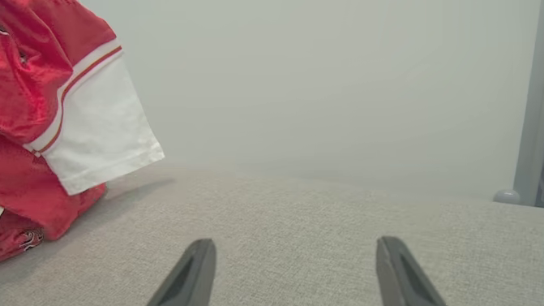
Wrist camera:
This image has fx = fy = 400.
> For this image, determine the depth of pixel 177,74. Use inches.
35.5 in
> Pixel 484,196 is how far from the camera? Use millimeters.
613 mm
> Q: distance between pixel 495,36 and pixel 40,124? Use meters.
0.544 m
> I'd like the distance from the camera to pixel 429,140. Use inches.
25.0 in
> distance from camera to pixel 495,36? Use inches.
21.4 in
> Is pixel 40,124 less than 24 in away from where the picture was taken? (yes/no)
yes
